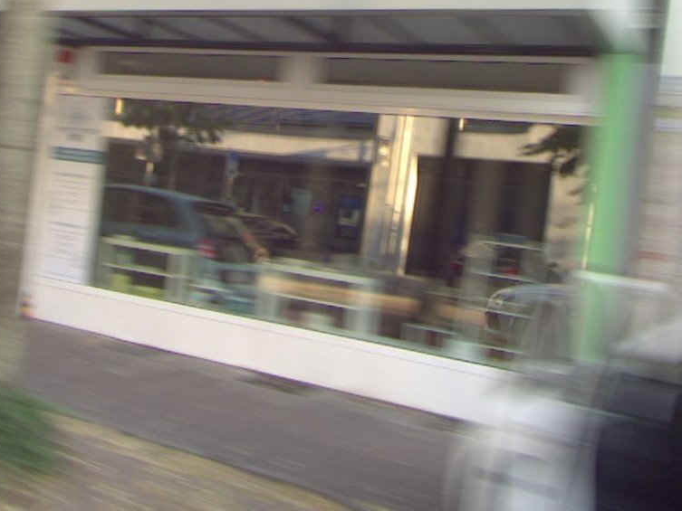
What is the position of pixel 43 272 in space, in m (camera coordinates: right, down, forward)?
(-2.85, 0.17, 8.31)

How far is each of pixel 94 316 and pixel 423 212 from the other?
1801 centimetres

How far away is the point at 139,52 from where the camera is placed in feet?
25.7

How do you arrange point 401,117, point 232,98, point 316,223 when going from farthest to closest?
point 316,223 > point 232,98 > point 401,117

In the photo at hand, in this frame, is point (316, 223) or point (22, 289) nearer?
point (22, 289)

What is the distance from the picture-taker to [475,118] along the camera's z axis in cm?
662

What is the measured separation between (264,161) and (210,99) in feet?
24.5

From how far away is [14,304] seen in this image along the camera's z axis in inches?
164

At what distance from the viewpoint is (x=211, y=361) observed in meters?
7.43

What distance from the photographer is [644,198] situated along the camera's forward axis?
6.14m

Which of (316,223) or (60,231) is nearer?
(60,231)

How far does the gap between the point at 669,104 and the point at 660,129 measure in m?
0.18

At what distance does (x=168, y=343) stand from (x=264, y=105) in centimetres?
214

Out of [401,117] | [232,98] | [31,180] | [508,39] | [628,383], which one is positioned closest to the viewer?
[628,383]

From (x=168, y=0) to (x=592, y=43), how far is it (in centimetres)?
287

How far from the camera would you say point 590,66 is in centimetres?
625

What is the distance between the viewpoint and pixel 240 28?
23.5ft

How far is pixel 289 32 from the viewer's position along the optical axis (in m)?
7.02

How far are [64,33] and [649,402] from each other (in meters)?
6.03

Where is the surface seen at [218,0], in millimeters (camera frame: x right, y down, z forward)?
(-828, -1645, 5872)

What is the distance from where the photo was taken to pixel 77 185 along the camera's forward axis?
8184 millimetres

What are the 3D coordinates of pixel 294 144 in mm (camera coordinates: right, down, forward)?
(-888, -2001, 16630)

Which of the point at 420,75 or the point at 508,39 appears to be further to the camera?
the point at 420,75
